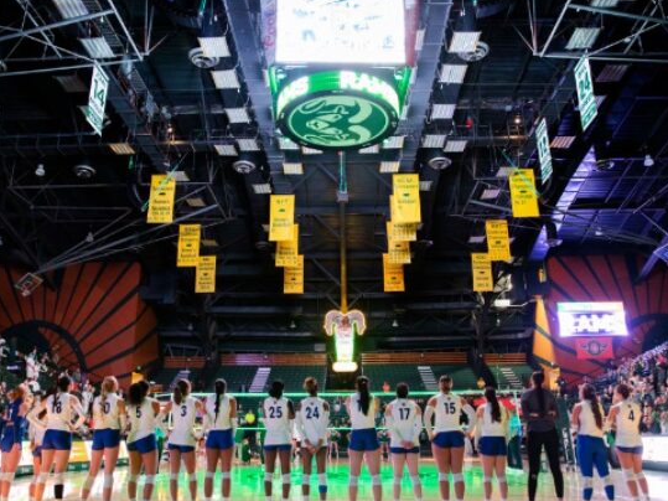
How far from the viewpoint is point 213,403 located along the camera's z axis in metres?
8.03

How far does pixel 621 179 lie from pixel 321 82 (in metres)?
15.7

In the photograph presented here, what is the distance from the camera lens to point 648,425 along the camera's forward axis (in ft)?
56.4

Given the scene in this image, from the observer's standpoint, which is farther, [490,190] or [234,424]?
[490,190]

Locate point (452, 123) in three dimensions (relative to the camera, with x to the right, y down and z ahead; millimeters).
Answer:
(3604, -3843, 17069)

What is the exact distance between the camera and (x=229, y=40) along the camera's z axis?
14.3m

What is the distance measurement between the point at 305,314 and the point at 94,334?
1175 centimetres

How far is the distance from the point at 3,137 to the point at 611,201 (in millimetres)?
23612

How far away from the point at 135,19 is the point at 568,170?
1553 cm

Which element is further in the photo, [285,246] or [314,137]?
[285,246]

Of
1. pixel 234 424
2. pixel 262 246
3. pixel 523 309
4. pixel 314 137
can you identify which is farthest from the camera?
pixel 523 309

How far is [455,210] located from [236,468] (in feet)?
42.3

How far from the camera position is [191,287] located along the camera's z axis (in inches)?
1235

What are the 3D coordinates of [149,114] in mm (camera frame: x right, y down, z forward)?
(-5649, -4151, 17270)

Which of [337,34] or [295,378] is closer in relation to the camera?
[337,34]

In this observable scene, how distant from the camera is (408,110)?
16.1 m

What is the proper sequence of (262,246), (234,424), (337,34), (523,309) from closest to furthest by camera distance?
(234,424)
(337,34)
(262,246)
(523,309)

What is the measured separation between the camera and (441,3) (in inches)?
473

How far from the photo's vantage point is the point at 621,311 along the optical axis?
27.6 meters

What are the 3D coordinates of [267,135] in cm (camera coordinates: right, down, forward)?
(-209, -358, 1761)

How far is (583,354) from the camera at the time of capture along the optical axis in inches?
1104

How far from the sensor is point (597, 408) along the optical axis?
26.1 feet

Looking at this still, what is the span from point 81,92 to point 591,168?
17548 mm
